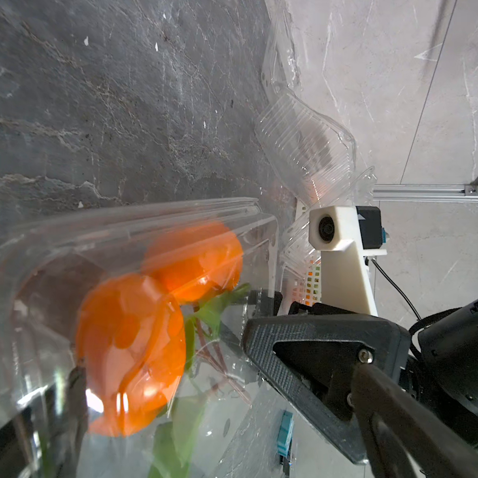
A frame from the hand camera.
**Question:** how far ahead of the gripper tips is the orange at column 131, row 341 along its axis
Measure in centimetres.
**Answer:** 1.6

**Question:** Is the orange at column 131, row 341 to the gripper's left or to its right?
**Answer:** left

